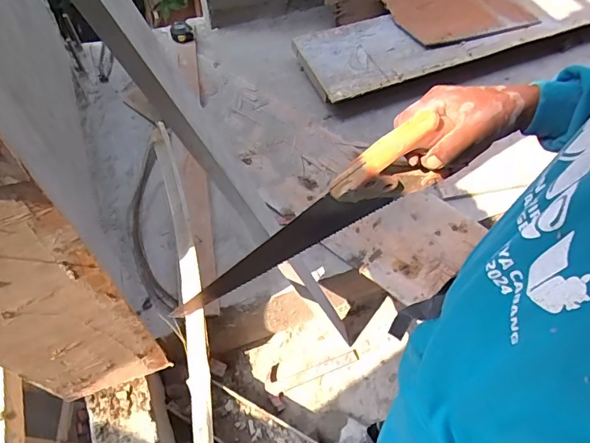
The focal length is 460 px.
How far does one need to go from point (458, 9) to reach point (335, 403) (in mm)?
1411

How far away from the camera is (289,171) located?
1.362m

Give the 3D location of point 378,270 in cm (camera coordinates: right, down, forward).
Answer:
(21.6, 12.8, 117.9)

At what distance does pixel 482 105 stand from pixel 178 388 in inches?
42.46

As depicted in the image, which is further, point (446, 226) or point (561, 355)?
point (446, 226)

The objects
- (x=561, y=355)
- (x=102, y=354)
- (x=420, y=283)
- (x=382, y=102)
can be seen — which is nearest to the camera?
(x=561, y=355)

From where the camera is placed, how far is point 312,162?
4.524ft

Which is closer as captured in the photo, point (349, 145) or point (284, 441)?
point (284, 441)

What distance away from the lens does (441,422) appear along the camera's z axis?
16.94 inches

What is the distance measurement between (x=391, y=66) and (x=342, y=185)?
1128 mm

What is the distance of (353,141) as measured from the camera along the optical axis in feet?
4.767

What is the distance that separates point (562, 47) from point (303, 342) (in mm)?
1360

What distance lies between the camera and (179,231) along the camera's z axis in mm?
826

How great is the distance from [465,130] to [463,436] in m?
0.278

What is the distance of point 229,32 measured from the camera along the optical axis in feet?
5.587

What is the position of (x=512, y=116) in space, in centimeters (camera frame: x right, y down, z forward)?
(20.0, -9.6, 41.8)

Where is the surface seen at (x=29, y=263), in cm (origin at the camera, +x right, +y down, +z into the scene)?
(-34.3, 5.4, 58.7)

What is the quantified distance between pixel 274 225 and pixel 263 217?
39 mm

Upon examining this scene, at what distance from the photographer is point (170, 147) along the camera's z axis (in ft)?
2.940

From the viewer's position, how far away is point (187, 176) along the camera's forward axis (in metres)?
1.342

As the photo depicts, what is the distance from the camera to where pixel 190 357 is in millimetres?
652

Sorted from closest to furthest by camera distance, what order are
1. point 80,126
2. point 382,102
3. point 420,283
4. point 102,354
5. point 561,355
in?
point 561,355 → point 102,354 → point 420,283 → point 80,126 → point 382,102

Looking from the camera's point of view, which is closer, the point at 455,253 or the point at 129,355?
the point at 129,355
